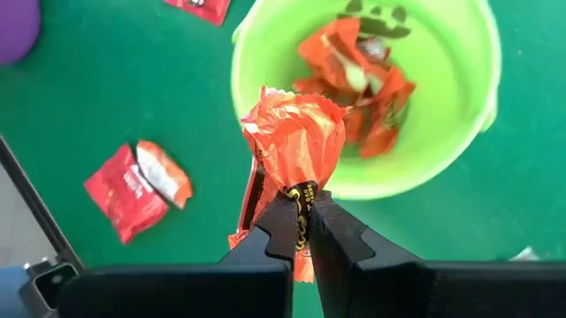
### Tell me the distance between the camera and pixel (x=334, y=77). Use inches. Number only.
8.8

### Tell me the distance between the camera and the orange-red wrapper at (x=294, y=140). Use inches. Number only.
4.1

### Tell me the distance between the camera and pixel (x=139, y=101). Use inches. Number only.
12.6

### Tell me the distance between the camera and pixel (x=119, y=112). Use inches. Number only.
12.9

